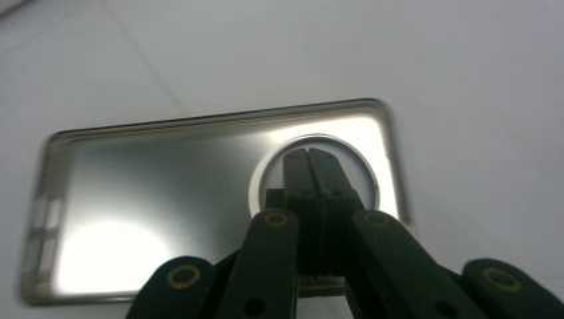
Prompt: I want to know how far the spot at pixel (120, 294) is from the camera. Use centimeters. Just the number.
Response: 12.7

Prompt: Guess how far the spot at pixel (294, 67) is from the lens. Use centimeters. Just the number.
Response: 15.2

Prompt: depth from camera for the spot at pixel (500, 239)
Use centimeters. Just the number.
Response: 12.1

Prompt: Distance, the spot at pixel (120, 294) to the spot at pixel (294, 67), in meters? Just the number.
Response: 0.136

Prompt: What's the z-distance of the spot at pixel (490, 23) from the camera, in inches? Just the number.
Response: 5.9

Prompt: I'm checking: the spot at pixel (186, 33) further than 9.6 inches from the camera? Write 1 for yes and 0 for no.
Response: 0

